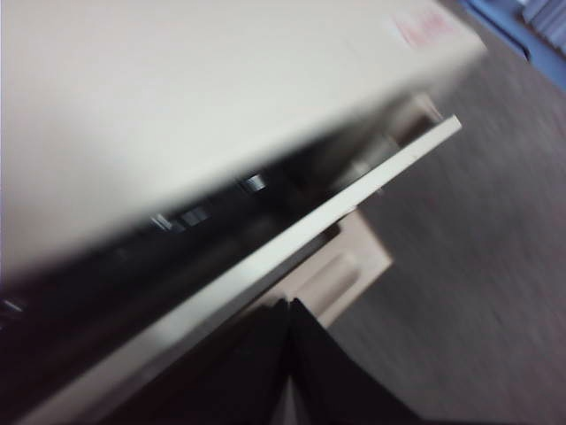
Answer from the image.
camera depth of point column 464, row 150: 52.6 cm
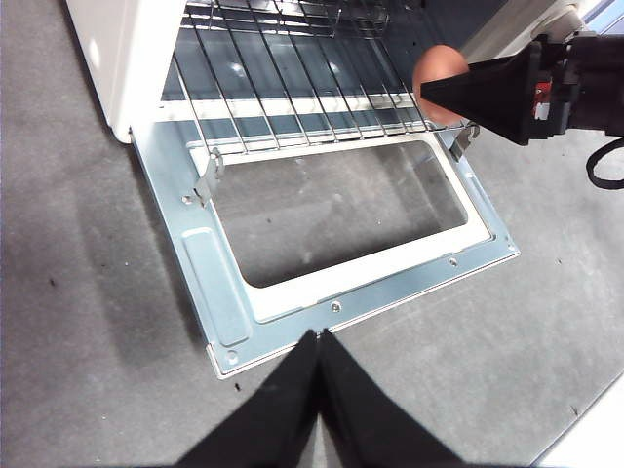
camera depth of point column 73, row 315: 25.3 cm
